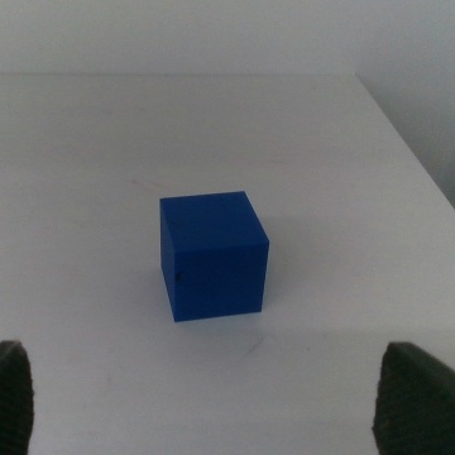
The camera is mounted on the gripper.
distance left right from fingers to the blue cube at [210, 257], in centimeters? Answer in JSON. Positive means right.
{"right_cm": 1.1}

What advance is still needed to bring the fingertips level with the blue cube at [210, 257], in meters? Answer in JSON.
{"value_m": 0.166}

